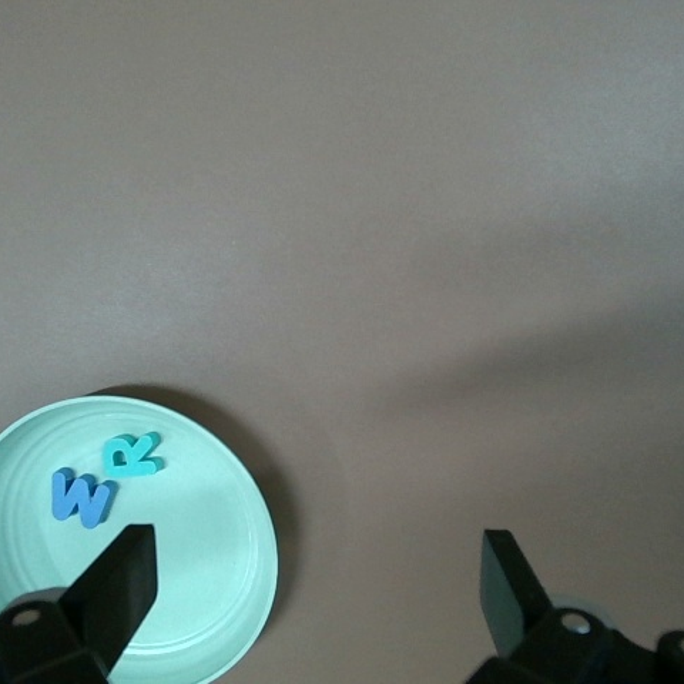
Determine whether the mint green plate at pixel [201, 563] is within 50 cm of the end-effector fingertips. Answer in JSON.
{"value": true}
